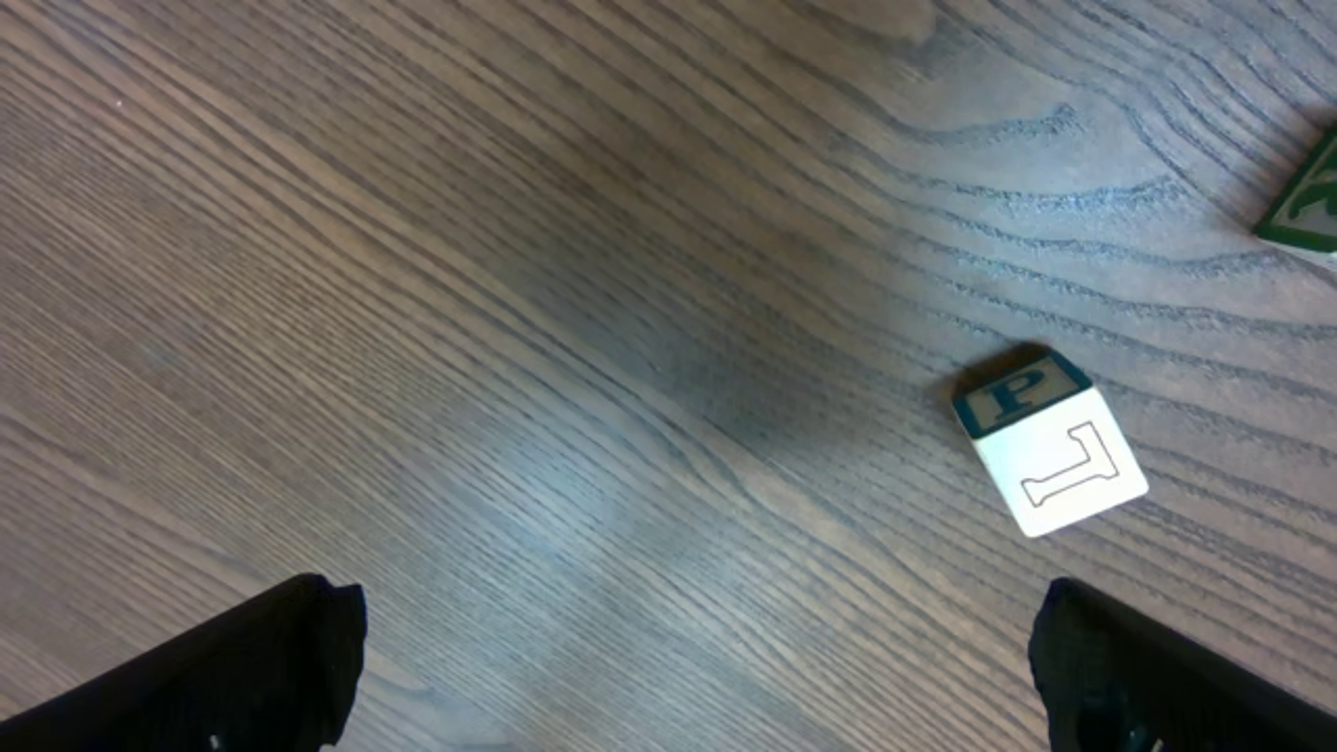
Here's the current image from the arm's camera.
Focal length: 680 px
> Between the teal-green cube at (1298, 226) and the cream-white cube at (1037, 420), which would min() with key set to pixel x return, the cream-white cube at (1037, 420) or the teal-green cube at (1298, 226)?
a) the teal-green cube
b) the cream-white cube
b)
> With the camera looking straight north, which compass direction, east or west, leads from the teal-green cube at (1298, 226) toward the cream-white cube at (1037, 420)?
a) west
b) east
a)
